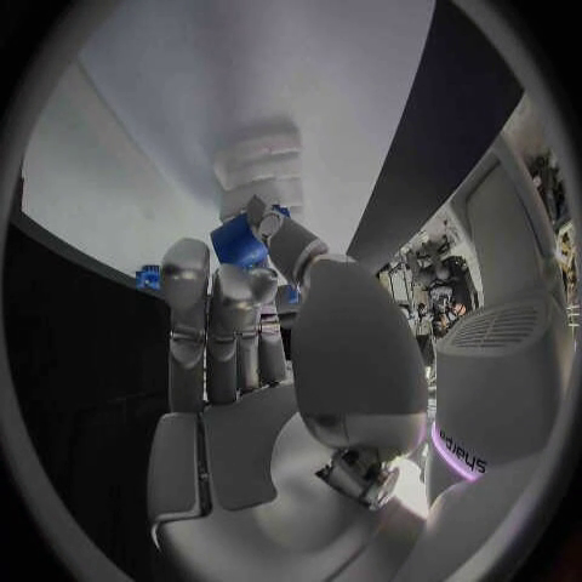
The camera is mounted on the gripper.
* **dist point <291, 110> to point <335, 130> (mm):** 28
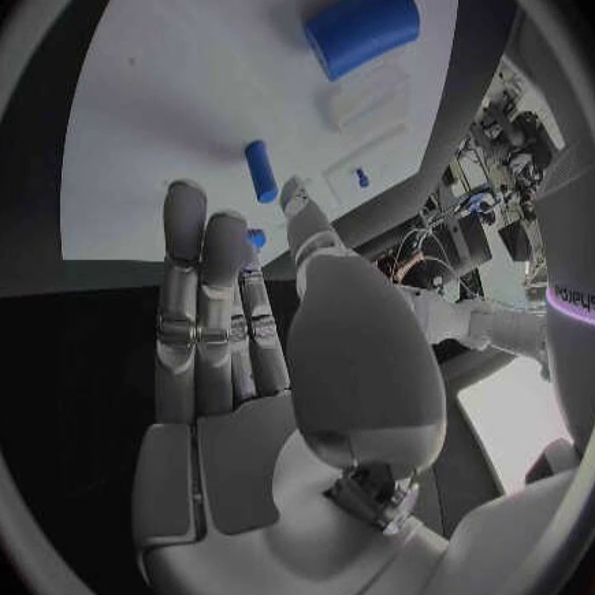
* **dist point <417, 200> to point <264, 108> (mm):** 533
